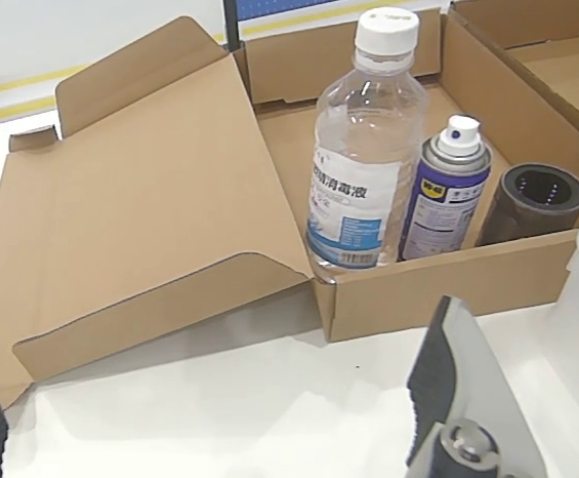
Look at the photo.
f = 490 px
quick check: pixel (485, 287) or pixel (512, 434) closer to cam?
pixel (512, 434)
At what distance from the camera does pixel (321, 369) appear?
13.0in
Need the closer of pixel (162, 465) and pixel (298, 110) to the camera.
pixel (162, 465)
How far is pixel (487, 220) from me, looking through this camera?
14.5in
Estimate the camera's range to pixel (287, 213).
13.2in
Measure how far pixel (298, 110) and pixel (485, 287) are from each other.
11.2in
